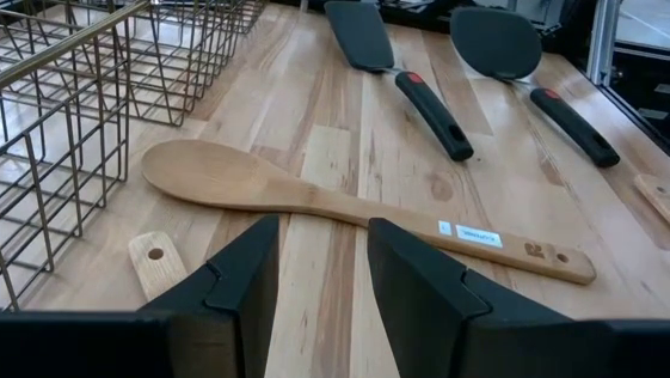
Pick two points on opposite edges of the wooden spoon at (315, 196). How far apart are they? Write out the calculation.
Physical size ≈ 32.3 cm
Opposite edges: (142, 159), (585, 254)
Size in the image = sqrt((585 - 142)^2 + (254 - 159)^2) = 453 px
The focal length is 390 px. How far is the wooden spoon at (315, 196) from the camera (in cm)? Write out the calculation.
Distance = focal length * physical size / size in the image = 390 * 32.3 / 453 = 27.8 cm
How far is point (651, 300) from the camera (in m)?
0.25
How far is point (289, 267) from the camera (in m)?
0.24
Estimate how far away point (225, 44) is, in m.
0.48
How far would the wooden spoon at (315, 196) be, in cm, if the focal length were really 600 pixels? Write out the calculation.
Distance = focal length * physical size / size in the image = 600 * 32.3 / 453 = 42.8 cm
